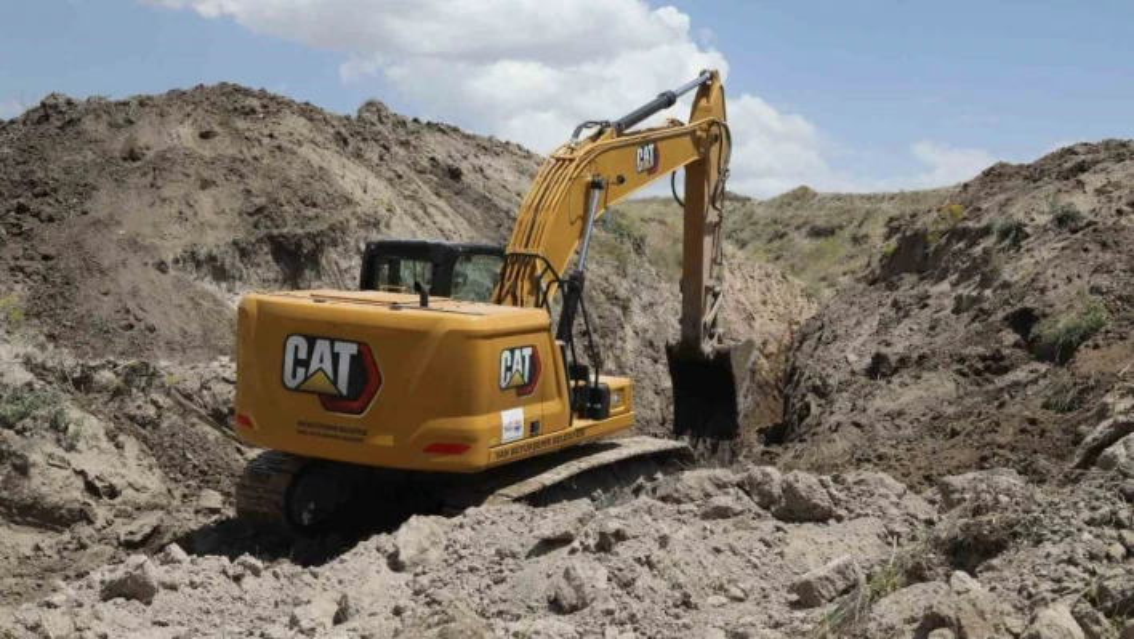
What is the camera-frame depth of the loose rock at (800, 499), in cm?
759.8
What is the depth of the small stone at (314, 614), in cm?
680.9
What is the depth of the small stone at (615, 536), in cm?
696.1
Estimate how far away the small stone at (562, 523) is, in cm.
754.7
